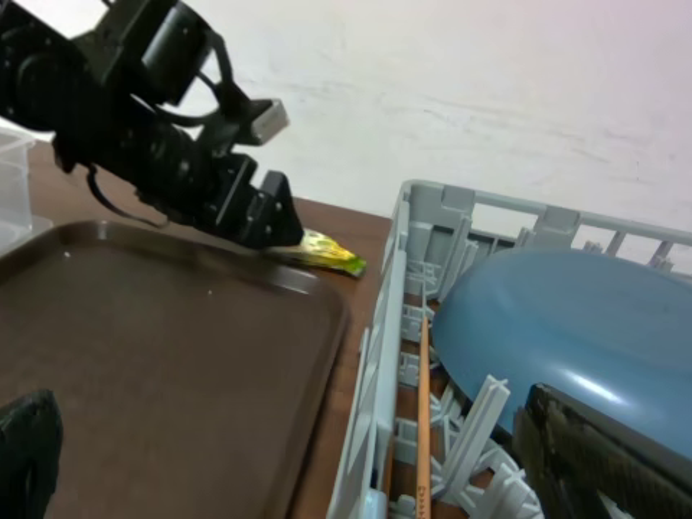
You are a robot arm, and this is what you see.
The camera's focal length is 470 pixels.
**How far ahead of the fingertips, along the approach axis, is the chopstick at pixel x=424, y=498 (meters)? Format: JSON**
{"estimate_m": 0.095}

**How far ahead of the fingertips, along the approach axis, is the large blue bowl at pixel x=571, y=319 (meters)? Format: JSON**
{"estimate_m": 0.154}

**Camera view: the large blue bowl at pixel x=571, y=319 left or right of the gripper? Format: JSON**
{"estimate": "right"}

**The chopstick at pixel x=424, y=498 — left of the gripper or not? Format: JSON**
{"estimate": false}

